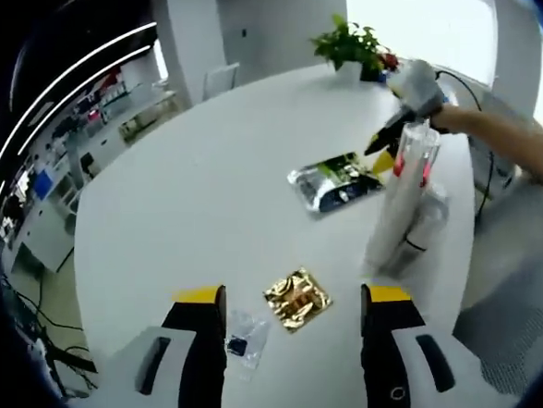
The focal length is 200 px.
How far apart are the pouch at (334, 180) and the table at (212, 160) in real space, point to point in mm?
293
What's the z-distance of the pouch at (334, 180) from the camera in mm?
335
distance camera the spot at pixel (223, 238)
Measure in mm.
297
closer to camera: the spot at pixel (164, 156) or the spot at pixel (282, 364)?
spot at pixel (282, 364)
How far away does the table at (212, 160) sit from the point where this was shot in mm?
459
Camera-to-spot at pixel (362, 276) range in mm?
217
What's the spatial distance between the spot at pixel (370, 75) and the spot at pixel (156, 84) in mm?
4698
